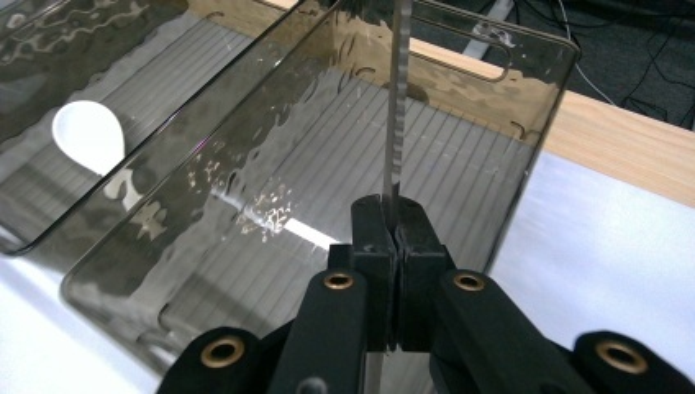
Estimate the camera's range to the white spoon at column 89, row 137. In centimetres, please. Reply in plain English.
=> The depth at the white spoon at column 89, row 137 is 26.2 centimeters.
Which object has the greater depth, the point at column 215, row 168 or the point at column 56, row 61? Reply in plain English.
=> Of the point at column 215, row 168 and the point at column 56, row 61, the more remote from the camera is the point at column 56, row 61.
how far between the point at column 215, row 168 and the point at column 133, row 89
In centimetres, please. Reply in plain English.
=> The point at column 215, row 168 and the point at column 133, row 89 are 17.0 centimeters apart.
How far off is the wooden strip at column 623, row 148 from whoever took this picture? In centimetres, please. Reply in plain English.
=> Measured from the camera, the wooden strip at column 623, row 148 is 27.8 centimeters away.
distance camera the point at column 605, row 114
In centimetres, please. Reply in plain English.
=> In camera coordinates, the point at column 605, row 114 has a depth of 29.4 centimeters.
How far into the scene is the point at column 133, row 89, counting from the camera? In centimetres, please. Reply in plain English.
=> From the lens, the point at column 133, row 89 is about 30.9 centimeters away.
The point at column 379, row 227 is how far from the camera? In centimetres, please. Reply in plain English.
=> Looking through the camera, the point at column 379, row 227 is about 9.0 centimeters away.
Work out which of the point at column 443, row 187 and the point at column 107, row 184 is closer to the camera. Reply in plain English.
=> Of the point at column 107, row 184 and the point at column 443, row 187, the one nearer the lens is the point at column 107, row 184.
